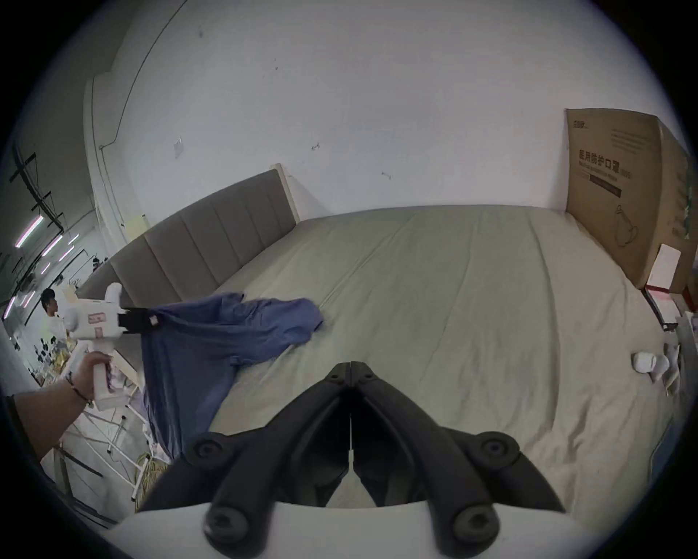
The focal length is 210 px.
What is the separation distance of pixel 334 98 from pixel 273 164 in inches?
21.30

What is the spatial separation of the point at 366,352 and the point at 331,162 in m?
0.96

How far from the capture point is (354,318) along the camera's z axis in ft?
1.38

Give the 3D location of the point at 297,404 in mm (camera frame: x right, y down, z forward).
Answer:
(-21, 50, 71)

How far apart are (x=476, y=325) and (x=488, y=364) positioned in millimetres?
81

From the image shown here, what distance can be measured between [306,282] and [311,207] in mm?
734

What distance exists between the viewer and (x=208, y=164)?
123.4cm

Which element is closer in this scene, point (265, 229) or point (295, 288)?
point (295, 288)

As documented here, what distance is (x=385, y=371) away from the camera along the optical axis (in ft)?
1.01

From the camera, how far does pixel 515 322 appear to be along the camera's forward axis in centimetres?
29.3

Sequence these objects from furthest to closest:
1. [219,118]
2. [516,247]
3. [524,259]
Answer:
[219,118]
[516,247]
[524,259]

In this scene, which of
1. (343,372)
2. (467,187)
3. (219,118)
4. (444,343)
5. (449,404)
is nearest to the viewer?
(343,372)

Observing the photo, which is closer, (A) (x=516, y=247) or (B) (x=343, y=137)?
(A) (x=516, y=247)

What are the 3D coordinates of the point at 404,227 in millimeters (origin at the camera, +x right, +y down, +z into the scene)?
(207, -197, 740)

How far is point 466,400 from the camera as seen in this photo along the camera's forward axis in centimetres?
22.6

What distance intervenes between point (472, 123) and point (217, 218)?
1151 millimetres

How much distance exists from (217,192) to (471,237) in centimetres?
100.2

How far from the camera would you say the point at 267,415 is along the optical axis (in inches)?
10.99

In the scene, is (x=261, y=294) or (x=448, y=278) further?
(x=261, y=294)

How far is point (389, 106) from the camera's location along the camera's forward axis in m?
0.69

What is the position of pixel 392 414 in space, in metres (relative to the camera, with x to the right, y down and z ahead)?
(0.016, 0.050, 0.065)

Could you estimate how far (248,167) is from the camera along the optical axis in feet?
3.74

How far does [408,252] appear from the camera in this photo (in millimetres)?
585
